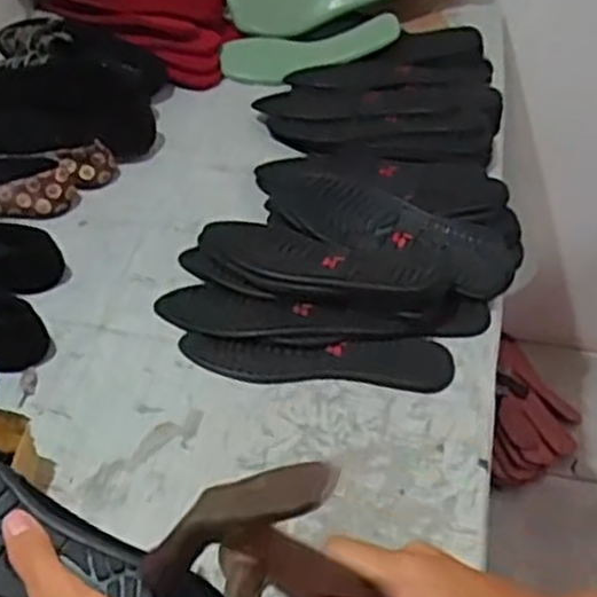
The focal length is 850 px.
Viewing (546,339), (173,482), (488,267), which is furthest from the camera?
(546,339)

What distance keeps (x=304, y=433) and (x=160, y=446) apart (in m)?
0.122

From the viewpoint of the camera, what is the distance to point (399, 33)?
113.0 cm

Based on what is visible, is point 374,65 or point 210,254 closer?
point 210,254

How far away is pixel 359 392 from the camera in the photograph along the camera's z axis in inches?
30.02

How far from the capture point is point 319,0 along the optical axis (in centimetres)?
119.3

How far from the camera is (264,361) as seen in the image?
2.560 feet

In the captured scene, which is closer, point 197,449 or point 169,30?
point 197,449

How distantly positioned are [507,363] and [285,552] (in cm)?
138.8

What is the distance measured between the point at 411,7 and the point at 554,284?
2.436ft

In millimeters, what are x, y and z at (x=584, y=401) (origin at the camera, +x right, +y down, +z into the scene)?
(557, 199, 1729)

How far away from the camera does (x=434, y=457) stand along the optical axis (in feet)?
2.342

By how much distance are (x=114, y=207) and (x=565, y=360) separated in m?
1.206

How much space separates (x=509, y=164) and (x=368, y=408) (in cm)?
99.6

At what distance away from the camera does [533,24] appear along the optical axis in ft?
4.400

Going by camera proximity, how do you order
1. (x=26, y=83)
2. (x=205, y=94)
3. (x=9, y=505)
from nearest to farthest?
(x=9, y=505)
(x=26, y=83)
(x=205, y=94)

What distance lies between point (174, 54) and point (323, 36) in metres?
0.203

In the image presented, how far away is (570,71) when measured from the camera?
1.461m

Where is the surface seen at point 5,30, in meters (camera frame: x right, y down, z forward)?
(-0.405, -0.371, 1.137)

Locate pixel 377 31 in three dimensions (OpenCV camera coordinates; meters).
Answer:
(0.106, -0.359, 1.139)

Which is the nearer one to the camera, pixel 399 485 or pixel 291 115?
pixel 399 485

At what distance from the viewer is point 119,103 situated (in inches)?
39.60

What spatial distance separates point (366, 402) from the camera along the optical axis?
75.7 centimetres
